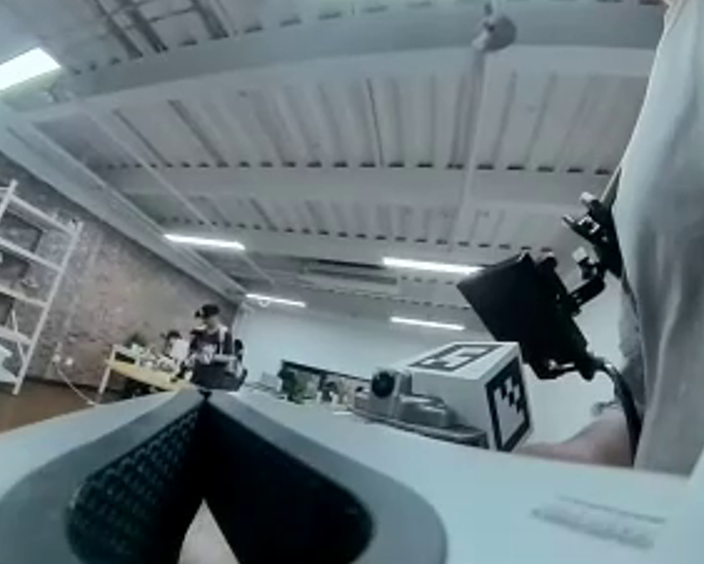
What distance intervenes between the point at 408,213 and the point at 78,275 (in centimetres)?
412.9

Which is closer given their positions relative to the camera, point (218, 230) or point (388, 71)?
point (388, 71)

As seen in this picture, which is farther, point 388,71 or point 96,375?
point 96,375

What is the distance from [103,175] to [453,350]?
5046mm

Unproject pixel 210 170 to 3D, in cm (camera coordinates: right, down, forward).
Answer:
(-146.0, -119.1, 374.2)

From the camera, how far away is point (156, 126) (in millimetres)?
3029

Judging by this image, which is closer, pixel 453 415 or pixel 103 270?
pixel 453 415

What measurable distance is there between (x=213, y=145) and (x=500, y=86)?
249.0 cm

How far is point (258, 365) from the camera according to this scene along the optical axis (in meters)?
5.497

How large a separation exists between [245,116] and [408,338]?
11.927 ft

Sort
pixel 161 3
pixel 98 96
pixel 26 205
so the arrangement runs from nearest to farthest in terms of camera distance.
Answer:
pixel 161 3, pixel 98 96, pixel 26 205

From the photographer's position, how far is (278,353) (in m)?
5.498

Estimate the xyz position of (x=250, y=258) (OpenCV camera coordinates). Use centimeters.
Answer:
(-144.1, -33.0, 542.2)

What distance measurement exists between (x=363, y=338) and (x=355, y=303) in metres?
0.486

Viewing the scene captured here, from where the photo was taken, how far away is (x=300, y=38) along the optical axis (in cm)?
188.5

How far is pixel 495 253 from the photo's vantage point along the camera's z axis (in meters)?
4.820

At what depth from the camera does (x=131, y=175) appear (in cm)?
390.2

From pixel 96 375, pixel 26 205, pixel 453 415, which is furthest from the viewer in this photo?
pixel 96 375

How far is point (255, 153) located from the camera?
11.135 ft

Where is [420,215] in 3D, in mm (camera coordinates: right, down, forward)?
(766, -707, 4325)

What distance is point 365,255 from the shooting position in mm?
5046

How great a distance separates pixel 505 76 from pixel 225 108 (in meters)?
2.056

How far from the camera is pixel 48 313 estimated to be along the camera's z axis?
3.596 metres
